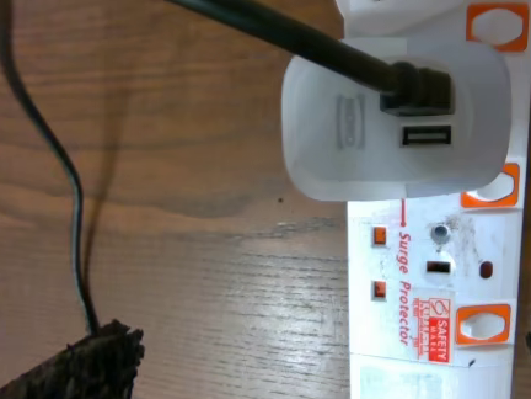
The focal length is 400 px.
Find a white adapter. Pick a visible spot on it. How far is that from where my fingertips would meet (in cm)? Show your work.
Where the fingertips would meet: pixel (316, 346), depth: about 9.5 cm
White adapter: pixel (365, 154), depth: about 11.7 cm
Ahead = object depth - fingertip depth = 11.7 - 9.5 = 2.2 cm
Right of the fingertips: about 1.4 cm
Down from the fingertips: about -4.8 cm
Distance = sqrt(ahead^2 + right^2 + down^2) = sqrt(2.2^2 + 1.4^2 + (-4.8)^2) = 5.5 cm
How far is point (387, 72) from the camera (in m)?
0.07
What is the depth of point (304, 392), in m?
0.21
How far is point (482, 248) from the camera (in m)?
0.15
